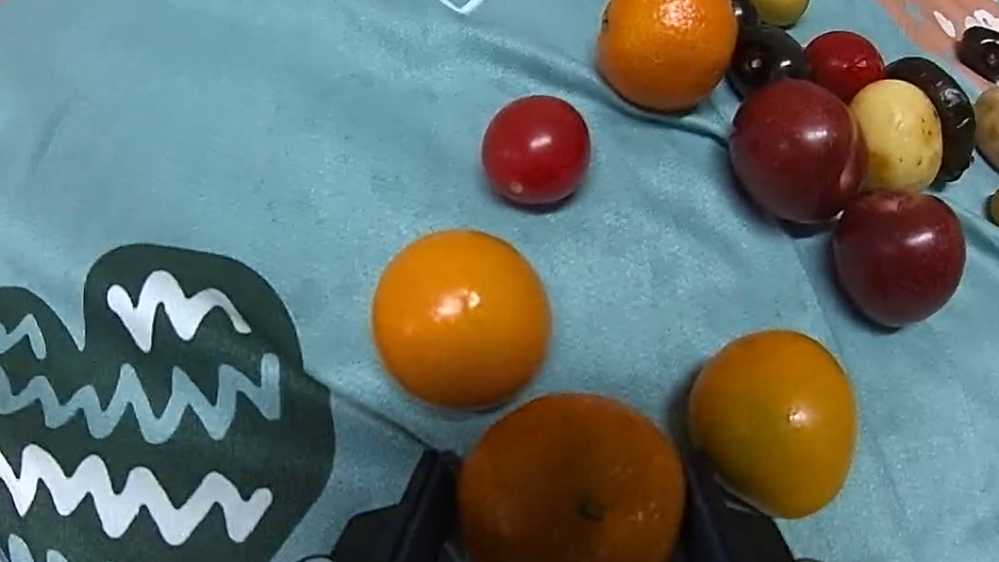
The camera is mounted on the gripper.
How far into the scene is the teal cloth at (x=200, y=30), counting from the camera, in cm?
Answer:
17
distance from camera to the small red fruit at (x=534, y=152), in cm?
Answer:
14
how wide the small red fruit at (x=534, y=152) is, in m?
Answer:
0.03
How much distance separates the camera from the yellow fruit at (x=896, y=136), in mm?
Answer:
149
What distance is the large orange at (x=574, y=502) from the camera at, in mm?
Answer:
96
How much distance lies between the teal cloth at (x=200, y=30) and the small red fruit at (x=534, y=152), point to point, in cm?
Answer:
15
